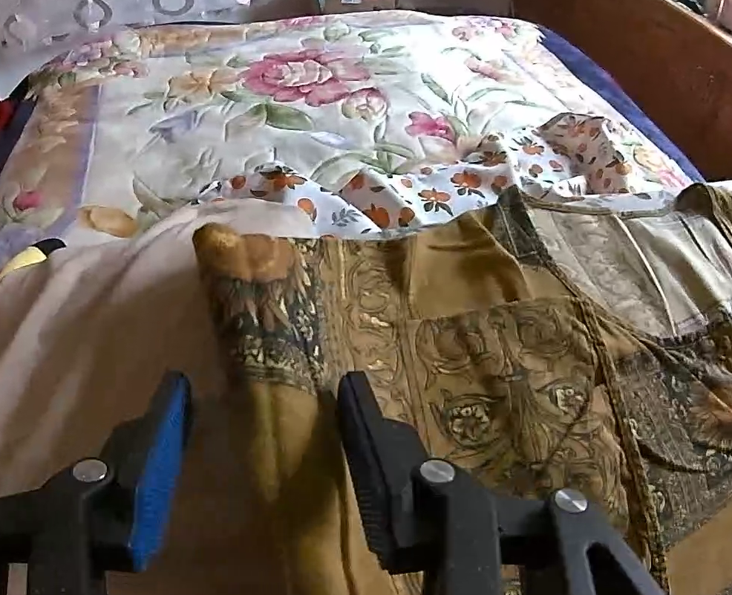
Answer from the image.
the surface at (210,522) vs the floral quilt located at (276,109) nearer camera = surface at (210,522)
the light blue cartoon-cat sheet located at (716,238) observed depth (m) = Not in view
